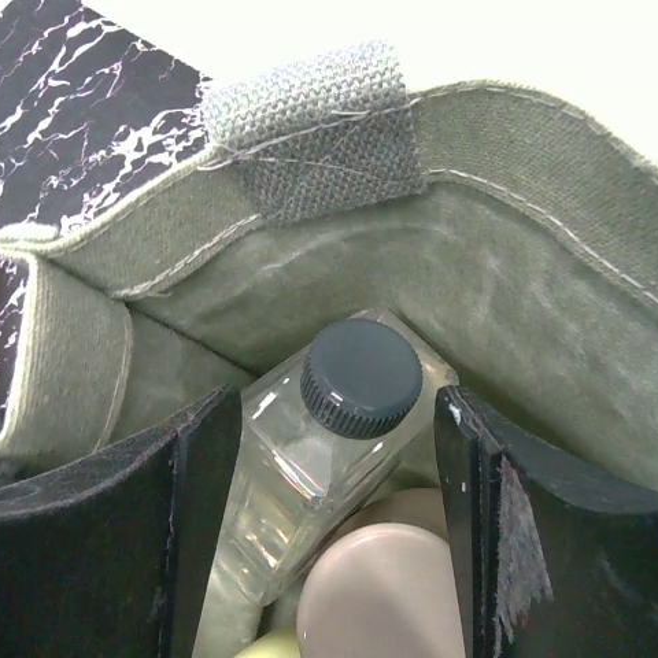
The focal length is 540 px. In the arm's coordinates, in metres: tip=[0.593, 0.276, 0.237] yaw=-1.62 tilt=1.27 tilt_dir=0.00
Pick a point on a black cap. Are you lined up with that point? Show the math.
Black cap: pixel (361, 373)
Where the gripper would land if it went straight down: (339, 396)
Offset right in the picture ≈ 0.006 m
Offset up in the picture ≈ 0.007 m
Picture right, in the arm's axes = (cos(yaw), sin(yaw)) = (cos(-1.62), sin(-1.62)) = (-0.049, -0.999)
Picture up, in the arm's axes = (-sin(yaw), cos(yaw)) = (0.999, -0.049)
Move = offset right × picture right + offset up × picture up = 0.006 × (-0.049, -0.999) + 0.007 × (0.999, -0.049) = (0.007, -0.006) m
Target = tip + move = (0.593, 0.276) + (0.007, -0.006) = (0.600, 0.270) m
Distance to move = √(0.007² + (-0.006)²) = 0.009 m
Lined up (within 0.02 m)? 0.009 < 0.02, so yes
